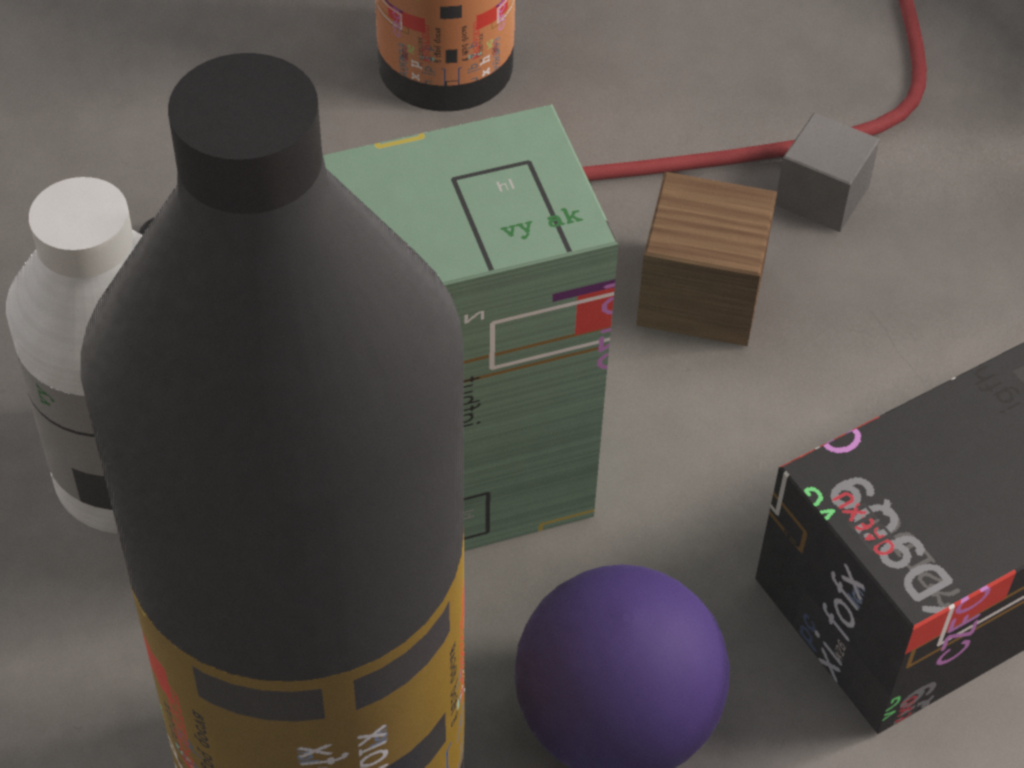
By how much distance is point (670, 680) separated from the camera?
616mm

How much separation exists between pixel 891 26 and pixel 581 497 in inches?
11.53

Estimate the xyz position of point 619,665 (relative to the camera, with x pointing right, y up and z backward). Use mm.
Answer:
(32, -85, -614)

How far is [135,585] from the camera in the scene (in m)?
0.511

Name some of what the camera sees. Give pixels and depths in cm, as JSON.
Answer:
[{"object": "bottle", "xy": [284, 448], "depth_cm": 43.9}, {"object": "ball", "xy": [622, 670], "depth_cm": 61.3}]

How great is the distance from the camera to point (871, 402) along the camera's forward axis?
75.7cm

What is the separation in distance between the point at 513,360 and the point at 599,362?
3.1 cm

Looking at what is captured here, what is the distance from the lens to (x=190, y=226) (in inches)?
16.64

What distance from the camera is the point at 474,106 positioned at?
84.6 cm

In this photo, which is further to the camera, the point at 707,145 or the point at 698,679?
the point at 707,145

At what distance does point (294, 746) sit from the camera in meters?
0.533

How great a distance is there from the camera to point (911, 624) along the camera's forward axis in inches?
24.39

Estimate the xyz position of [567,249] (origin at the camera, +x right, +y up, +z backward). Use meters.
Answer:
(0.016, 0.040, -0.604)

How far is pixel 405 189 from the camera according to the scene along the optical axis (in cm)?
61.7

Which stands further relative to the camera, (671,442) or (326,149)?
(326,149)

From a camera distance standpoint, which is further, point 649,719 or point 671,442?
point 671,442

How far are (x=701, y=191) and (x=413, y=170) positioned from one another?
0.563 feet

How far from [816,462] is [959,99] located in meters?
0.261
